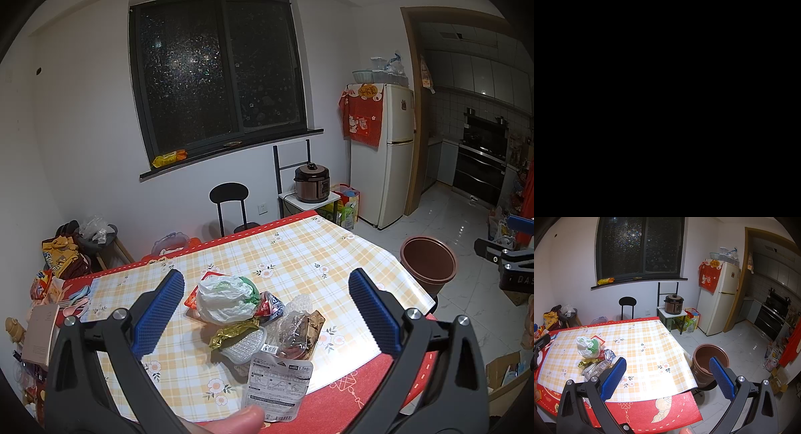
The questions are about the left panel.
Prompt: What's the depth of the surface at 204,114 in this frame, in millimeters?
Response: 1377

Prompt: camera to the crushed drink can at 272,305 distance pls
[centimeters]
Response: 45.6

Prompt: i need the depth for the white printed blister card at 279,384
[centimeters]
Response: 27.2

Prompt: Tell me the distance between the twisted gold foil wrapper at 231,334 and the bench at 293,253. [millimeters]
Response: 380

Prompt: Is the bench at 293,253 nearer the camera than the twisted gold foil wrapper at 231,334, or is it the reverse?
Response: twisted gold foil wrapper

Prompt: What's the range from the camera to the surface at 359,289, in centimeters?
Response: 9.6

